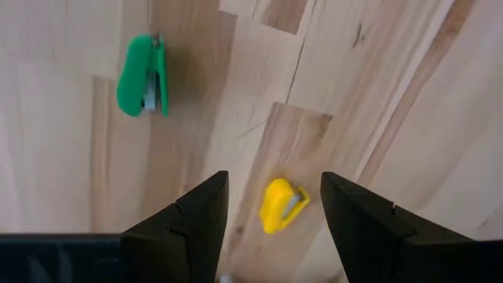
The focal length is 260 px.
* **jaw alignment to the small yellow stapler near column 280, row 205:** 0.3 in to the right, 1.8 in down
* **the green stapler near column 143, row 76 L-R distance from jaws:** 2.5 in to the left
* **the small yellow stapler near column 280, row 205 distance along gripper axis:** 2.2 in
* **fingertip approach offset of the green stapler near column 143, row 76:** 1.1 in
